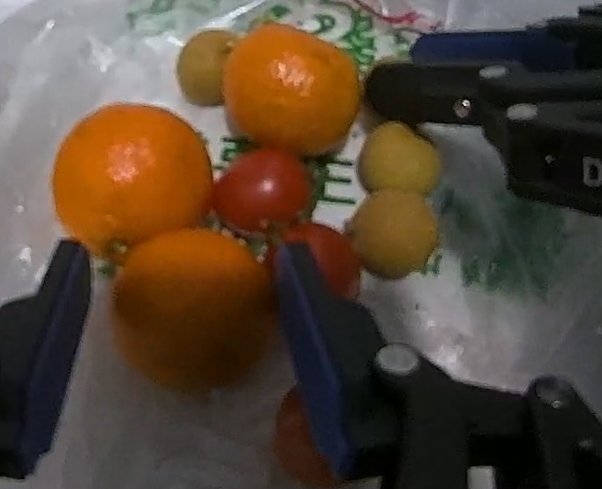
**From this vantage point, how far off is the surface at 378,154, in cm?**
16.7 centimetres

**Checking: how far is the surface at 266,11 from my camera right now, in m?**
0.210 metres

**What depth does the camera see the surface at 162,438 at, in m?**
0.130 metres

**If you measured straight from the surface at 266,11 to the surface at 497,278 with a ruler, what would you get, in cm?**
14.0 centimetres

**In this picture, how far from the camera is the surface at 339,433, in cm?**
7.7 centimetres

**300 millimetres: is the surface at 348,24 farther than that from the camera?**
no

